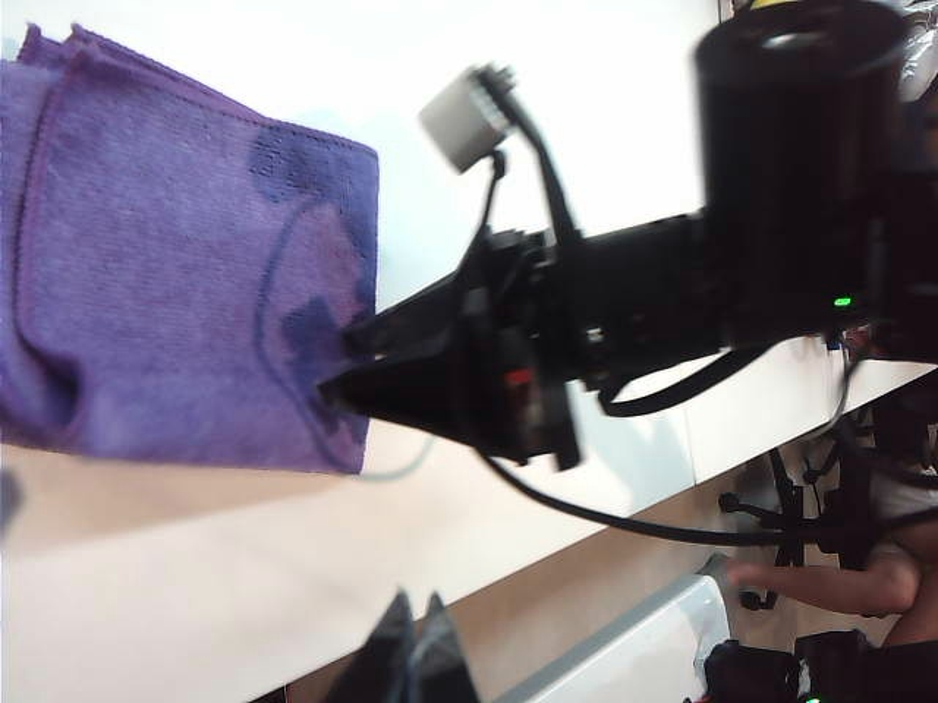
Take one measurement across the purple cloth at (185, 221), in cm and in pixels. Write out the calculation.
Actual size ≈ 14.8 cm
Edge pixels: (171, 460), (194, 81)
Size in pixels = √((194 - 171)² + (460 - 81)²) = 380 px
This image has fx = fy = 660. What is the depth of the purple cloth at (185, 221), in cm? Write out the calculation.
Distance = focal length · actual size / size in pixels = 660 · 14.8 / 380 = 25.7 cm
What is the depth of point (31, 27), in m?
0.227
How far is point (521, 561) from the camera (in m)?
0.399
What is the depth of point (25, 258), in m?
0.210
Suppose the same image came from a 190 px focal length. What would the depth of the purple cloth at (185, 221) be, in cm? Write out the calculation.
Distance = focal length · actual size / size in pixels = 190 · 14.8 / 380 = 7.4 cm
